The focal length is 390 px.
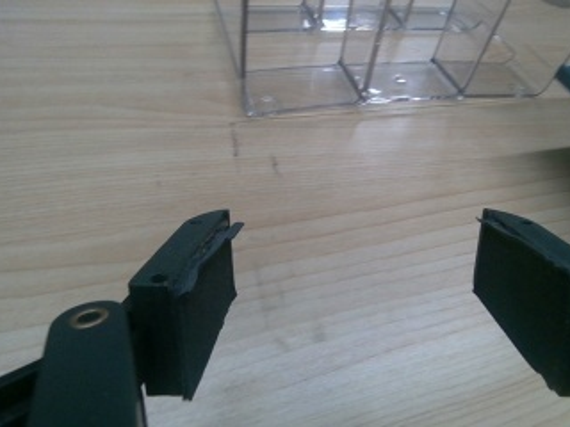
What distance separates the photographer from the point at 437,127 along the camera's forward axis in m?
0.257

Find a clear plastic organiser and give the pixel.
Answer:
(382, 52)

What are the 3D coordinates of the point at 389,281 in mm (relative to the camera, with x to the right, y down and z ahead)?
(50, 33, 182)

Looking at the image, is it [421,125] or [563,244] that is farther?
[421,125]

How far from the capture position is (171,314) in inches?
2.67

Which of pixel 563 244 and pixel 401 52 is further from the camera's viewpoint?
pixel 401 52

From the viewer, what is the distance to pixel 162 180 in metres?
0.208

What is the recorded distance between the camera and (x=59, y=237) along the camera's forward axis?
0.183 meters

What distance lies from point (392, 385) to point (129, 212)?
14.5 cm

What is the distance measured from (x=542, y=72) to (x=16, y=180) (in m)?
0.386

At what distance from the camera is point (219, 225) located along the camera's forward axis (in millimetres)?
93

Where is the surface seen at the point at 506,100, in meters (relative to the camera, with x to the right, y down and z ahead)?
(0.172, -0.088, 0.286)

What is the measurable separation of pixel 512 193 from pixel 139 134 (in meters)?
0.224

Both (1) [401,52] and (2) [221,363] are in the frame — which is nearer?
(2) [221,363]

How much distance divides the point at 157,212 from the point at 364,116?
146mm

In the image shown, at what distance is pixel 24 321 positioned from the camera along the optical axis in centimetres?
15.9

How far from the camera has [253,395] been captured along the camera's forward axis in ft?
0.487

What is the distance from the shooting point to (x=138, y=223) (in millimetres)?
191
